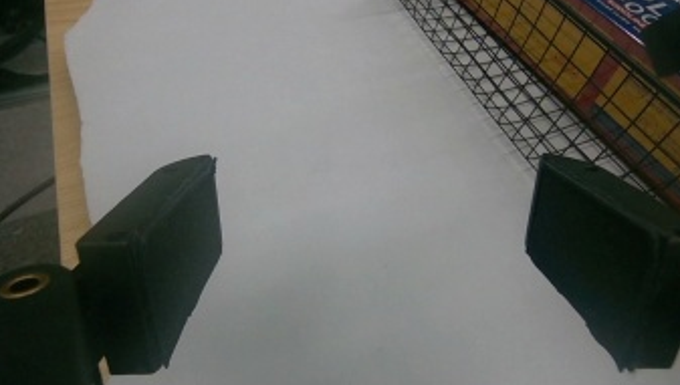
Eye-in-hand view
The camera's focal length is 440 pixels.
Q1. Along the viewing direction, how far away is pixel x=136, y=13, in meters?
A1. 0.287

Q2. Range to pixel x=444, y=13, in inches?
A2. 12.2

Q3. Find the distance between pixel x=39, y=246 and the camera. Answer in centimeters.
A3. 91.4

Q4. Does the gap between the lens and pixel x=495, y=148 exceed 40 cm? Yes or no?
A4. no

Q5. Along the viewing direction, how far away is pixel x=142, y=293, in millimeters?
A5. 73

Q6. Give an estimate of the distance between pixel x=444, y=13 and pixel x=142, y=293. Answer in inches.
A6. 11.8

